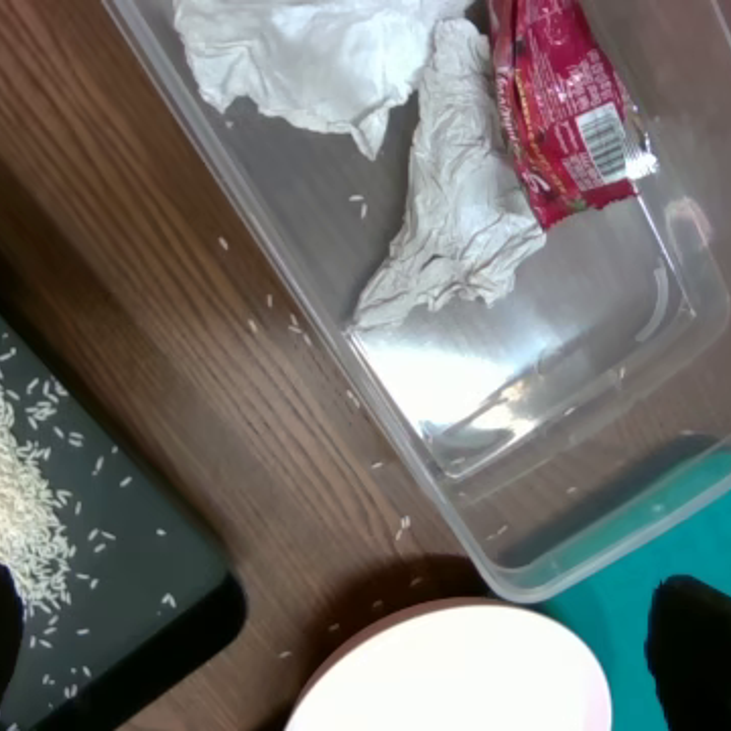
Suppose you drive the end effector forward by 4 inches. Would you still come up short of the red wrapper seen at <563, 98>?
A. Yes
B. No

A

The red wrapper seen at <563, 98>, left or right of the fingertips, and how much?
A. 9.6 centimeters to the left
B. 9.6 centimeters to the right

B

